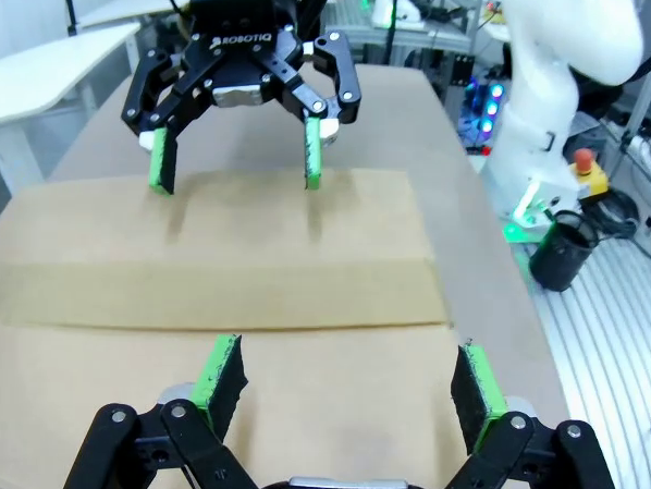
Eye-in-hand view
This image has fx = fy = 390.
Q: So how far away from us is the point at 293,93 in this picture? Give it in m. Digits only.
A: 0.217
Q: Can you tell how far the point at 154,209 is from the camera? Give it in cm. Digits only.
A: 26.2
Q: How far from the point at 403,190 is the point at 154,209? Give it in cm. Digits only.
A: 18.1
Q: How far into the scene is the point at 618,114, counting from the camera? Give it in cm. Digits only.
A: 68.9
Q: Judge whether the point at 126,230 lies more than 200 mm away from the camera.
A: yes
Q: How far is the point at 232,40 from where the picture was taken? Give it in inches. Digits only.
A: 8.9
